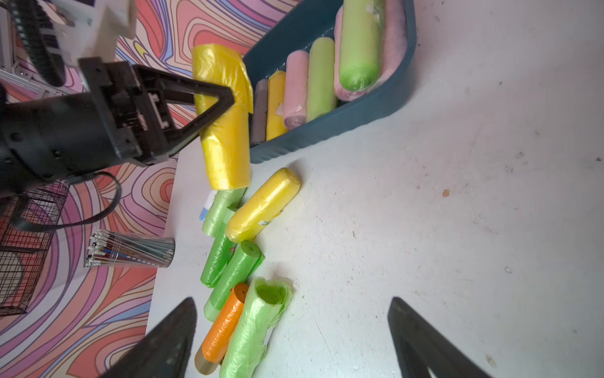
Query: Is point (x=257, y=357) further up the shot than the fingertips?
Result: no
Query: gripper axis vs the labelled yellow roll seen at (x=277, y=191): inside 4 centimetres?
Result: no
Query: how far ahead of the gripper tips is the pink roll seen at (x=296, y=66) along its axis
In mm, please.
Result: approx. 359 millimetres
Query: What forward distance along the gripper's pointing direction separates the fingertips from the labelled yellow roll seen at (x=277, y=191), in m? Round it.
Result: approx. 0.24 metres
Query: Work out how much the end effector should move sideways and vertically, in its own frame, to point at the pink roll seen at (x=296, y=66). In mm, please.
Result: 5 millimetres right, 101 millimetres up
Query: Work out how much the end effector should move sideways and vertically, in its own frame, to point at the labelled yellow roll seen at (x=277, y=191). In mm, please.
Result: 25 millimetres left, 68 millimetres down
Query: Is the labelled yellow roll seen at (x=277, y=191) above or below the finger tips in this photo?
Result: above
